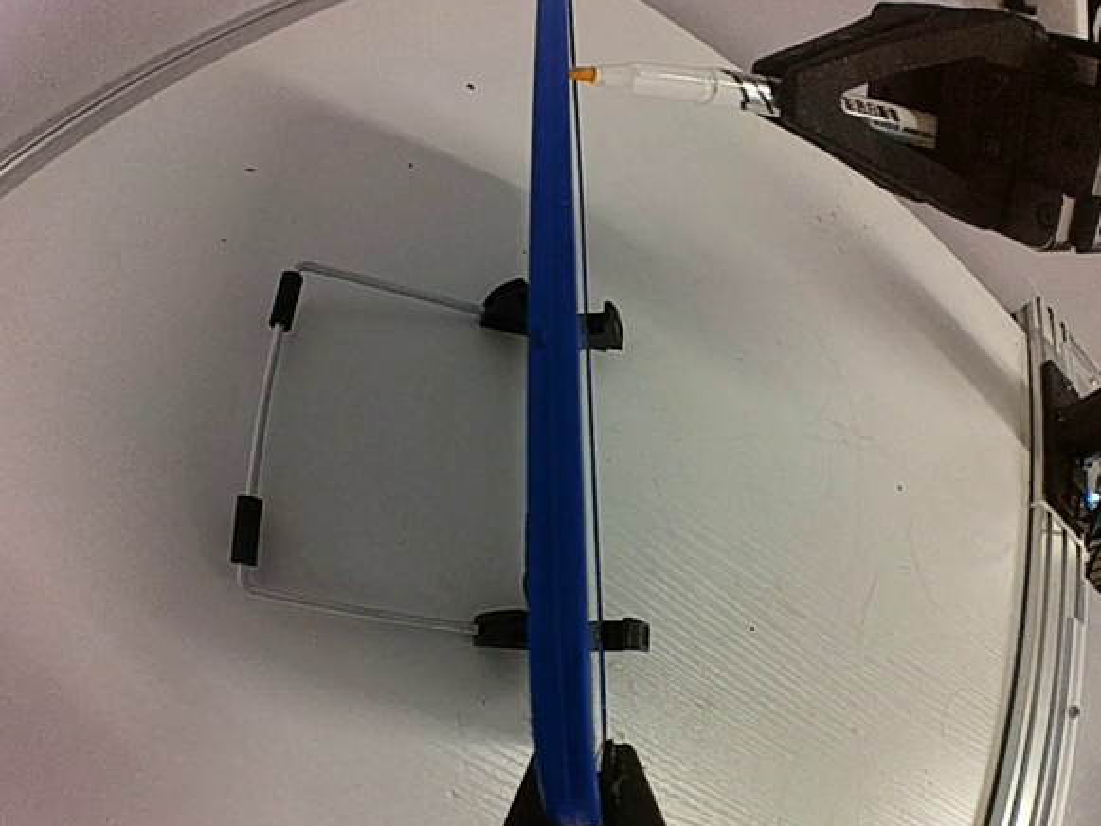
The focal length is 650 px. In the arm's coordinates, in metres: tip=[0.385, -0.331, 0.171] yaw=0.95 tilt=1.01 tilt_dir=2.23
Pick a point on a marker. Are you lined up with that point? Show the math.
Marker: at (650, 80)
Spot straight below the gripper: (424, 757)
Gap right in the picture ≈ 0.000 m
Gap up in the picture ≈ 0.134 m
Picture right, in the arm's axes = (cos(yaw), sin(yaw)) = (cos(0.95), sin(0.95)) = (0.582, 0.813)
Picture up, in the arm's axes = (-sin(yaw), cos(yaw)) = (-0.813, 0.582)
Move = gap right × picture right + gap up × picture up = 0.000 × (0.582, 0.813) + 0.134 × (-0.813, 0.582) = (-0.109, 0.078) m
Goal = tip + move = (0.385, -0.331) + (-0.109, 0.078) = (0.276, -0.253) m
Length of the move = √((-0.109)² + 0.078²) = 0.134 m
Lined up (within 0.02 m)? 0.134 ≥ 0.02, so no
